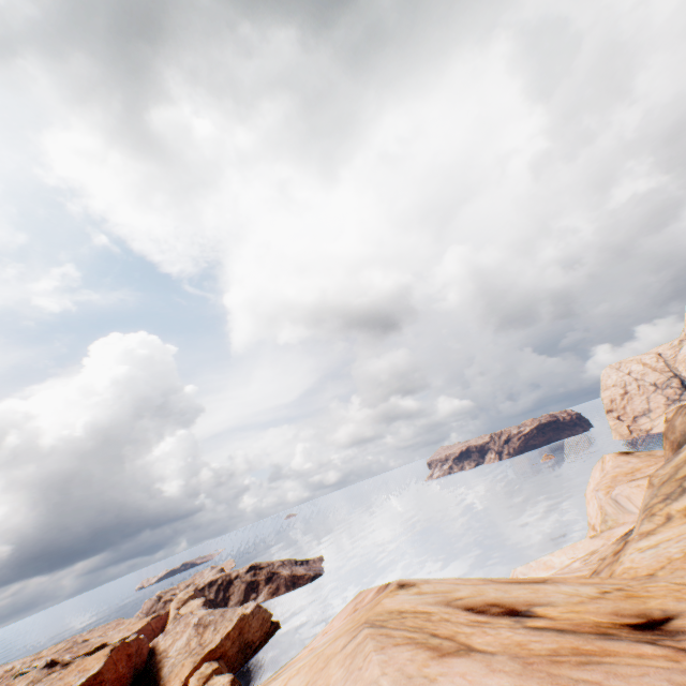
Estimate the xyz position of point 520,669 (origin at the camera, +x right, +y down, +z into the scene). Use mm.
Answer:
(1559, 2868, 3014)

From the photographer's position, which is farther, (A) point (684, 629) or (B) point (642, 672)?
(A) point (684, 629)

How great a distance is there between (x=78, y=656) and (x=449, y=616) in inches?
4271

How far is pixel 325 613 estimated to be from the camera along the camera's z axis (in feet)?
239

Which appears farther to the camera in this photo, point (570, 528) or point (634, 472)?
point (570, 528)

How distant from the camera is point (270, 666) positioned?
5916 centimetres

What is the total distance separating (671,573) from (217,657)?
78.0 m

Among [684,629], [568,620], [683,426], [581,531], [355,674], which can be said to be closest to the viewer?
[355,674]

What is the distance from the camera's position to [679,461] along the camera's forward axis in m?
11.0

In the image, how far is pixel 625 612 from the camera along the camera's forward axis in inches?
177

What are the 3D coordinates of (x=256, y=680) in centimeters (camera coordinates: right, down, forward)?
(-1415, 5528, 5625)

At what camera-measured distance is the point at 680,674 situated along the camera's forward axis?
2822 millimetres

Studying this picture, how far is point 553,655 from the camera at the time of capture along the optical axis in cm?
327

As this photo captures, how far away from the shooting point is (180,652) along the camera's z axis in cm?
6656

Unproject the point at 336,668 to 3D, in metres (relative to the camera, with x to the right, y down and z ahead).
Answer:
(-0.08, 3.66, 3.86)

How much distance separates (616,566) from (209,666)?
241ft

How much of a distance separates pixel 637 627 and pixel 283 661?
7663 centimetres

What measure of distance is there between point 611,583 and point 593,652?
3951mm

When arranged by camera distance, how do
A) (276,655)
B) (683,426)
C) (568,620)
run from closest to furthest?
(568,620) → (683,426) → (276,655)

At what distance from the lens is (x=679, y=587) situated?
17.1ft

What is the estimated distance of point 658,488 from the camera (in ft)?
34.3

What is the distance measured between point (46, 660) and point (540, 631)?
4012 inches
